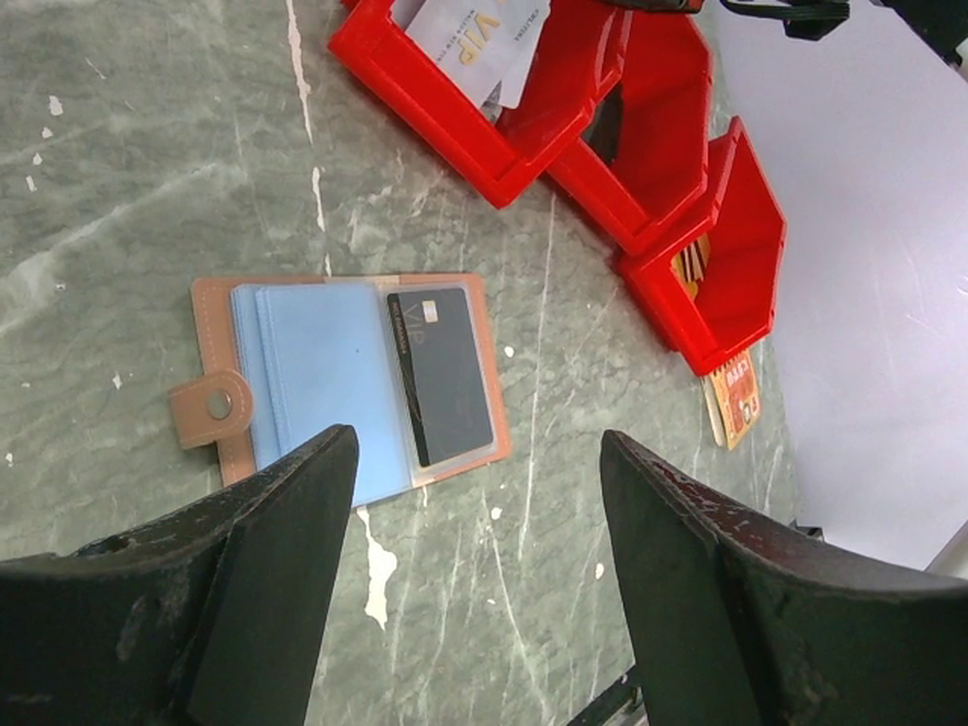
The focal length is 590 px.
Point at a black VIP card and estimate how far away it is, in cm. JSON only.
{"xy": [428, 318], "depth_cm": 30.0}
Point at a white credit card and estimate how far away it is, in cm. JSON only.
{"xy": [475, 38], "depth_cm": 30.3}
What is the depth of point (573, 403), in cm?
39.7
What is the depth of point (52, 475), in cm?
18.8
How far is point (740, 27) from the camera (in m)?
0.749
